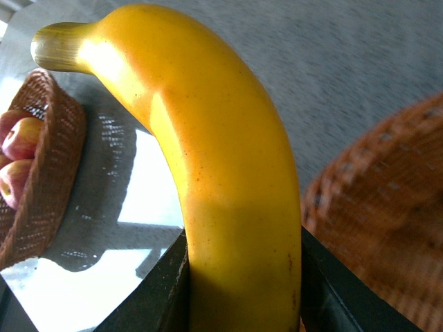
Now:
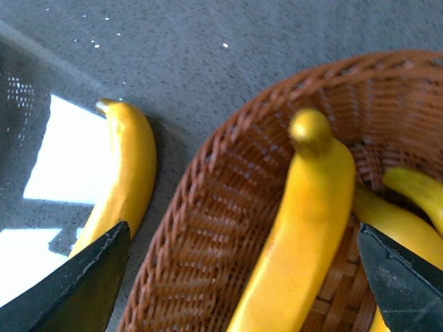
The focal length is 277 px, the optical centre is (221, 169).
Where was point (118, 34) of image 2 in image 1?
hidden
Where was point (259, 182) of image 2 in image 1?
[377, 228]
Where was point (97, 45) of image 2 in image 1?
hidden
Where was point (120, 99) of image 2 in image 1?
hidden
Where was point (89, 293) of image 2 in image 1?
on the gripper
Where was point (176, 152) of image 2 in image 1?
hidden
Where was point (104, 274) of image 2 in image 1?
on the gripper
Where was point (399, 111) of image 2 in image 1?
out of view
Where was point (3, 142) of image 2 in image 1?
[100, 181]
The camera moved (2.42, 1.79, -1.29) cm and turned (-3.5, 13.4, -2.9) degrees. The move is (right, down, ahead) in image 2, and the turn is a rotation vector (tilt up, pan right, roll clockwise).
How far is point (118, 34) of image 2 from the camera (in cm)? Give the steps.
In image 1: hidden, so can't triangulate
Depth ≈ 31.3 cm
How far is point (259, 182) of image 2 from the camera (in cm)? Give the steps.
In image 1: (377, 228)
Lens distortion: small
Corrected for the turn = (377, 228) rotated by (3.5, -13.4, 2.9) degrees = (297, 211)
Disparity in x = 297 − 259 = 38 px
Pixels from centre = 297 − 221 = 76 px
Depth = (focal length × move right − pixels from centre × move ahead) ÷ disparity = (277 × 2.42 − 76 × (-1.29)) ÷ 38 = (670.34 − (-98.04)) ÷ 38 = 768.38 ÷ 38 = 20.2 cm
